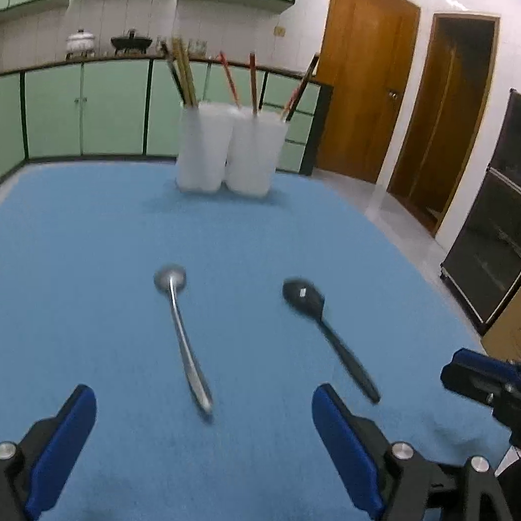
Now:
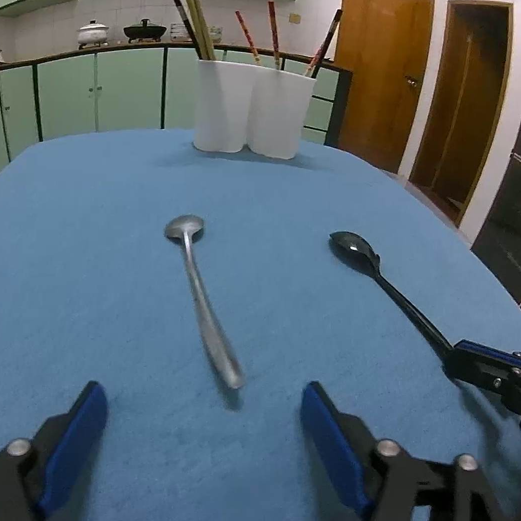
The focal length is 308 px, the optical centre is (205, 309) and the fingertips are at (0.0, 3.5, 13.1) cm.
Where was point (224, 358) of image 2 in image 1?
[201, 389]
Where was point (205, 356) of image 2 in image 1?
[187, 388]
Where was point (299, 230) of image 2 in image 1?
[265, 275]
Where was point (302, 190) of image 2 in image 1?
[271, 232]
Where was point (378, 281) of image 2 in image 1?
[319, 326]
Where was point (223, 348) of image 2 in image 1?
[200, 382]
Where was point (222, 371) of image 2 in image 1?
[199, 398]
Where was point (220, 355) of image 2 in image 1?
[198, 387]
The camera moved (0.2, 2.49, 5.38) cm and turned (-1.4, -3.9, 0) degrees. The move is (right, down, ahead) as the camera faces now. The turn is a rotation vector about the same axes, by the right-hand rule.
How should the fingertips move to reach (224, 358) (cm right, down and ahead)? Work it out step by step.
Match in image 1: (201, 389)
Lens distortion: too large to triangulate
Depth by eye ≈ 13.5 cm
Right of the camera = (x - centre x) * depth / focal length = (224 - 205) * 13.5 / 308 = 0.8 cm
Down from the camera = (y - centre y) * depth / focal length = (358 - 309) * 13.5 / 308 = 2.1 cm
Offset = (right, down, depth) - fingertips = (0.8, 2.1, 13.5) - (0.0, 3.5, 13.1) = (0.8, -1.4, 0.4) cm
Is that point where the fingertips would close? maybe
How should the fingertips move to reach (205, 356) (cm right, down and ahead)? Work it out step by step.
Match in image 1: (187, 388)
Lens distortion: too large to triangulate
Depth by eye ≈ 14.4 cm
Right of the camera = (x - centre x) * depth / focal length = (205 - 205) * 14.4 / 308 = 0.0 cm
Down from the camera = (y - centre y) * depth / focal length = (356 - 309) * 14.4 / 308 = 2.2 cm
Offset = (right, down, depth) - fingertips = (0.0, 2.2, 14.4) - (0.0, 3.5, 13.1) = (0.0, -1.3, 1.3) cm
Is that point where the fingertips would close? no
